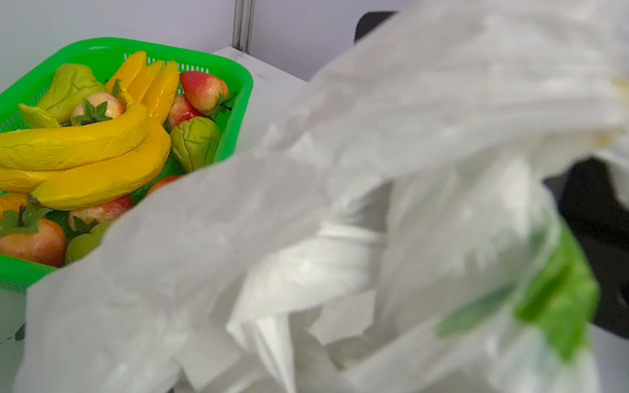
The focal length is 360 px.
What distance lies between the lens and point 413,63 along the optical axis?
6.5 centimetres

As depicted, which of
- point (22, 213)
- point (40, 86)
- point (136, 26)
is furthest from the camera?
point (136, 26)

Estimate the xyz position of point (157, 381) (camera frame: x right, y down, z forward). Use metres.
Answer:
(-0.031, 0.034, 0.067)

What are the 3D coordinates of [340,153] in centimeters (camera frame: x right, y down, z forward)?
(0.4, -0.7, 6.4)

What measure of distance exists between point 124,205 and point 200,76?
208 millimetres

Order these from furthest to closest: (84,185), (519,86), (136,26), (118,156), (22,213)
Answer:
(136,26)
(118,156)
(84,185)
(22,213)
(519,86)

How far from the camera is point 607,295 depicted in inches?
4.19

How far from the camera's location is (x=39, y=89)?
14.43 inches

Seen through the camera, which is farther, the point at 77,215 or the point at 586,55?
the point at 77,215

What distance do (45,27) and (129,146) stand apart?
0.256 metres

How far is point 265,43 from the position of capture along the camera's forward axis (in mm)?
797

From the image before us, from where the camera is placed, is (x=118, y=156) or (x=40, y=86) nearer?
(x=118, y=156)

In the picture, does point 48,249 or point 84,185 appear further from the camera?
point 84,185

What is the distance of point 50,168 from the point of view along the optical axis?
0.942ft

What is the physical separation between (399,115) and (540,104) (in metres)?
0.018

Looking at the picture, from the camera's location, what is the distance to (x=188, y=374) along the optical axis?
69mm

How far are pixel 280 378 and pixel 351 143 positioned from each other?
42 millimetres

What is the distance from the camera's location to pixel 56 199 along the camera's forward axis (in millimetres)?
270

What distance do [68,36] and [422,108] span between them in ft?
1.903

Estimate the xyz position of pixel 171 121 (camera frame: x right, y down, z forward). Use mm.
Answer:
(-194, -95, 459)

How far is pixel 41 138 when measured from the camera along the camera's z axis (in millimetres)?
274

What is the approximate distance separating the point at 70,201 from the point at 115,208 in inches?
1.98

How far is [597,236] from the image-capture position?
0.353 ft
